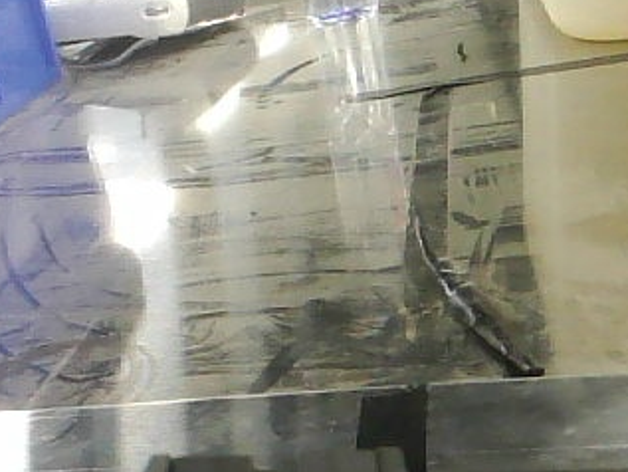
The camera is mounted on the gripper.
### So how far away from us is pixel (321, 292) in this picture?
34.7 centimetres

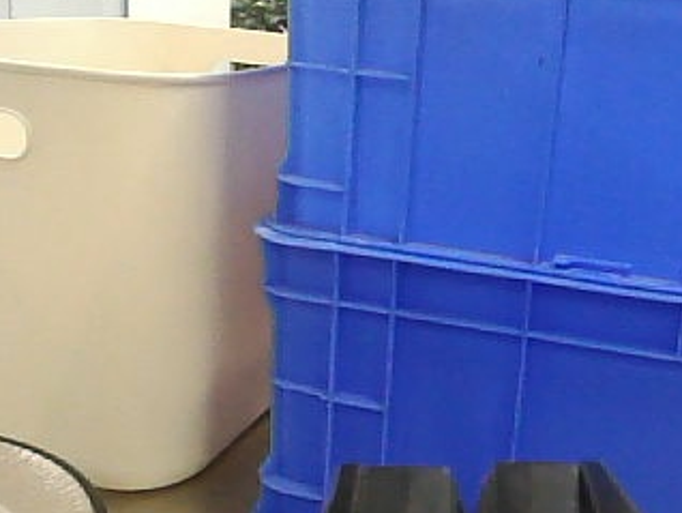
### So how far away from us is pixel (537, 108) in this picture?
45.9 centimetres

